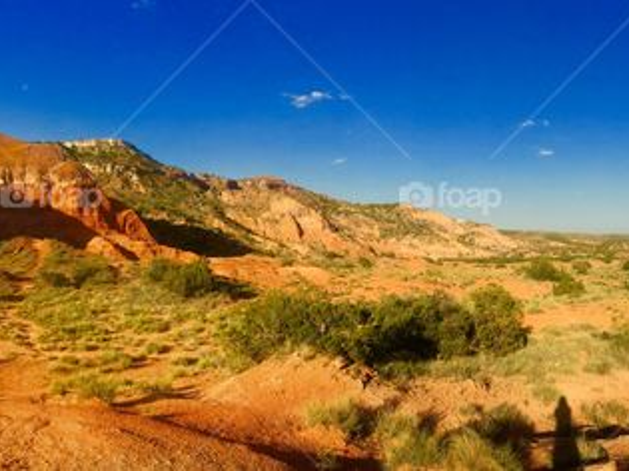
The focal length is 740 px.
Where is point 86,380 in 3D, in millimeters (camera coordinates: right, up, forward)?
(-4320, -2834, 15253)

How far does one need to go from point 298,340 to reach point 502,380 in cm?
436

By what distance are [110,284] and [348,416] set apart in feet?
88.8

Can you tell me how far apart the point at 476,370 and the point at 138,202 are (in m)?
59.9

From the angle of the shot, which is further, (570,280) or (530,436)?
(570,280)

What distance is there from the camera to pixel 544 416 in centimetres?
1152

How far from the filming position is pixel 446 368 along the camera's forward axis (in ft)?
45.7

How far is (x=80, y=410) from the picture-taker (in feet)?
31.8

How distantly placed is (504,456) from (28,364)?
13.4 m

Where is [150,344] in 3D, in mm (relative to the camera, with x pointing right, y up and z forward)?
(-4320, -2986, 21135)

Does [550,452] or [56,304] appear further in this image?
[56,304]

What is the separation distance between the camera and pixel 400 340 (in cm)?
1540

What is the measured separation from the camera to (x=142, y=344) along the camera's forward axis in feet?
69.9

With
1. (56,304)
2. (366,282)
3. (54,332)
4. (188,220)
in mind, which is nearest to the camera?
(54,332)

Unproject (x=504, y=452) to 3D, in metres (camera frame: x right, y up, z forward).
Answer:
(2.44, -2.75, 9.18)

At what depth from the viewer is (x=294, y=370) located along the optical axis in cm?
1271

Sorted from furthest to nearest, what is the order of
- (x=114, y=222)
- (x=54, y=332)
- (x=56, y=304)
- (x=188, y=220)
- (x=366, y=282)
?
1. (x=188, y=220)
2. (x=114, y=222)
3. (x=366, y=282)
4. (x=56, y=304)
5. (x=54, y=332)

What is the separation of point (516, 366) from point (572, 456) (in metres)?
4.40

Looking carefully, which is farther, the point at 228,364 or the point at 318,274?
the point at 318,274

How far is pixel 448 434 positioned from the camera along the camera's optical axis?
10386mm

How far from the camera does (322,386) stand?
12.1 meters

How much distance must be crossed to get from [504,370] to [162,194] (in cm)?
6928

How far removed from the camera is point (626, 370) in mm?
13690
